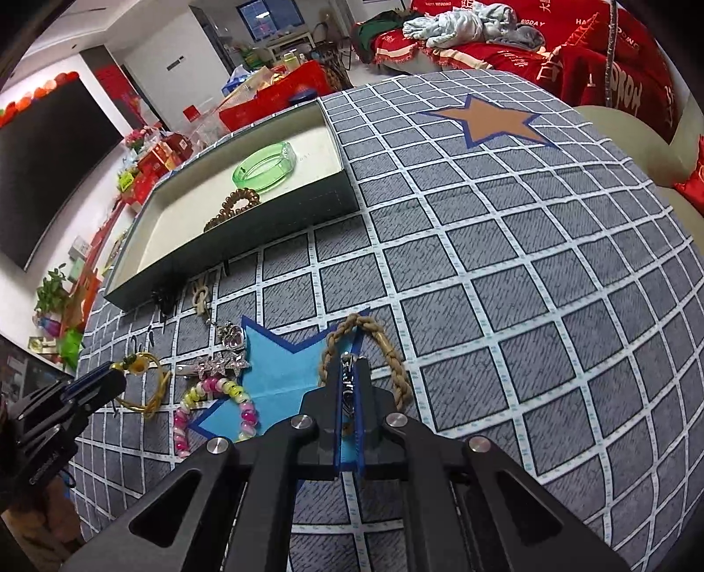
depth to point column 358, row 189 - 21 cm
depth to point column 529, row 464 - 9 cm
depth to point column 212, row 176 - 33 cm
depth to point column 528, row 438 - 9 cm
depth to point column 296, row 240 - 20 cm
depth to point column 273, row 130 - 30 cm
